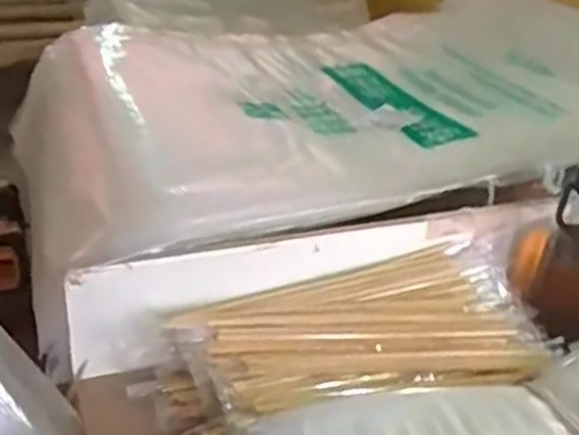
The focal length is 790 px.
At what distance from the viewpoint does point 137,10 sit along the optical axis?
143.1cm

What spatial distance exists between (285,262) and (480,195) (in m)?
0.220

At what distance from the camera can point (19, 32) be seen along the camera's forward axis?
2151 millimetres

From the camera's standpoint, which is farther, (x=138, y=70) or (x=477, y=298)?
(x=138, y=70)

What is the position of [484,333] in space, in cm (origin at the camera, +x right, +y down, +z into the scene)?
(15.8, 9.4, 62.8)

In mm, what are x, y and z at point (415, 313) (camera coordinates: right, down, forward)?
(103, 79, 638)

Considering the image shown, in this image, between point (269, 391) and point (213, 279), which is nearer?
point (269, 391)

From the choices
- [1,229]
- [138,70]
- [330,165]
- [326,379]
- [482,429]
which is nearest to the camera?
[482,429]

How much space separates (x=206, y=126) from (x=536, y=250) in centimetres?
35.1

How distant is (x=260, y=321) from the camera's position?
0.625m

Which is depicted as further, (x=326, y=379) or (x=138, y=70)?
(x=138, y=70)

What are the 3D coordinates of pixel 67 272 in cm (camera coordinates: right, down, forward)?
(-16.5, 4.1, 60.0)

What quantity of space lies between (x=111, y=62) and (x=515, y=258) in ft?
1.571

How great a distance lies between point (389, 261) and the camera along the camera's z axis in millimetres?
692

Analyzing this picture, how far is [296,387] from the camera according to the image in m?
0.568

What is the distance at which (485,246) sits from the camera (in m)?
0.731

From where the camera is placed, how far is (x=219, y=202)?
25.51 inches

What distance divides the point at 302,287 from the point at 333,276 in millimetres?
30

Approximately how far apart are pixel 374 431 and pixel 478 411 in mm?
80

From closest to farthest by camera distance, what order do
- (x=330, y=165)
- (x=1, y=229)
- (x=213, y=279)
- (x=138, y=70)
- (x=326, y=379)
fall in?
1. (x=326, y=379)
2. (x=213, y=279)
3. (x=330, y=165)
4. (x=138, y=70)
5. (x=1, y=229)

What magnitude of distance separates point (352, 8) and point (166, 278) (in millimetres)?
1313

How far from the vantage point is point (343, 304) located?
645 millimetres

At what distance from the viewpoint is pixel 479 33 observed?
101.8 centimetres
